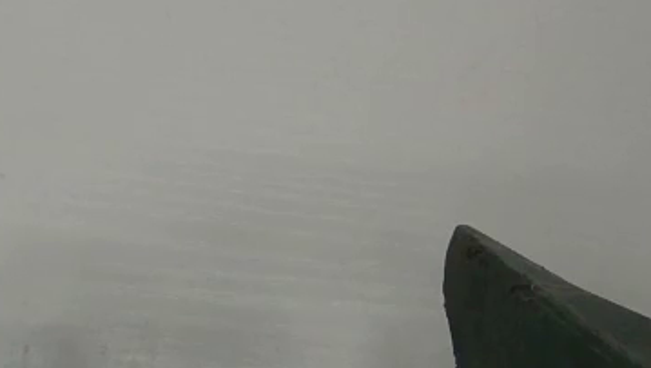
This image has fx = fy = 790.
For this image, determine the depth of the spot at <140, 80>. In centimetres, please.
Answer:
Depth: 22cm.
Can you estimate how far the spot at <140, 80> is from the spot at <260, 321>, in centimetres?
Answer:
roughly 8cm
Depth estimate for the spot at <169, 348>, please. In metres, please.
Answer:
Depth: 0.19m.
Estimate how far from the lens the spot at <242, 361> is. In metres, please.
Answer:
Approximately 0.19m.
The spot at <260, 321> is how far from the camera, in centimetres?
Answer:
Somewhere near 19cm.
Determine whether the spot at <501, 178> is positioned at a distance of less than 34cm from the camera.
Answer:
Yep
